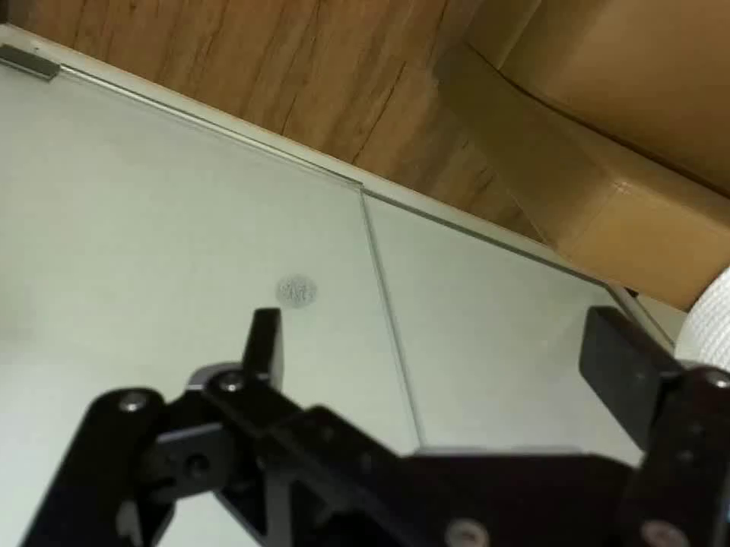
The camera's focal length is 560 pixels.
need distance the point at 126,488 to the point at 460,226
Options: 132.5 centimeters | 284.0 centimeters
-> 132.5 centimeters
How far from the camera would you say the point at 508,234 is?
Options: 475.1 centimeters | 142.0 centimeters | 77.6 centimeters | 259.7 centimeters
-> 142.0 centimeters
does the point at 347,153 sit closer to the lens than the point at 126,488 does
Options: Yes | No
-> No
